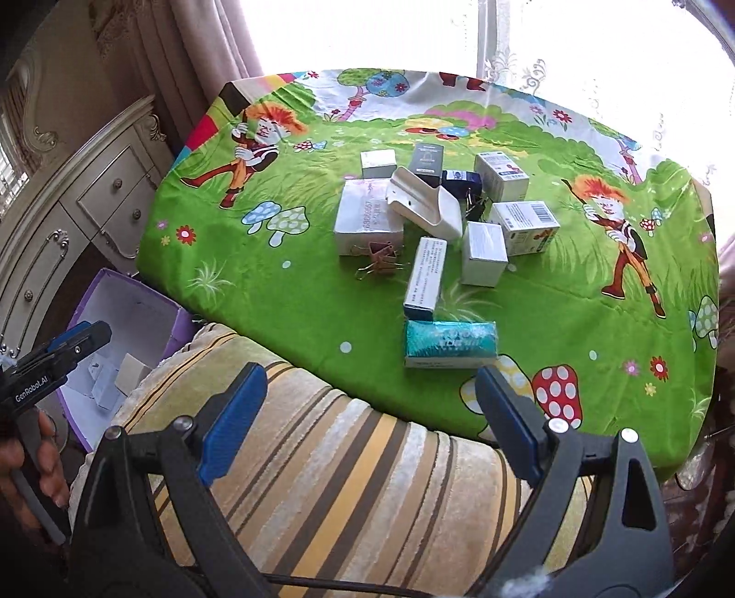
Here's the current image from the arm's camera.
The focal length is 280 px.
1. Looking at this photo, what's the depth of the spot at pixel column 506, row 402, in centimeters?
~8.3 centimeters
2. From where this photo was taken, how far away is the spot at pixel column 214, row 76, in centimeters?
~43.8 centimeters
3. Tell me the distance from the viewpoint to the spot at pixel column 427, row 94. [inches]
~19.6 inches
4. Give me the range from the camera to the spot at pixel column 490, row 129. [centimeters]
~43.0 centimeters
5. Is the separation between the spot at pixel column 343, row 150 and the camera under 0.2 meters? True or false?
false
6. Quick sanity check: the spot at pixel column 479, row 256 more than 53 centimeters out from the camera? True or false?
false
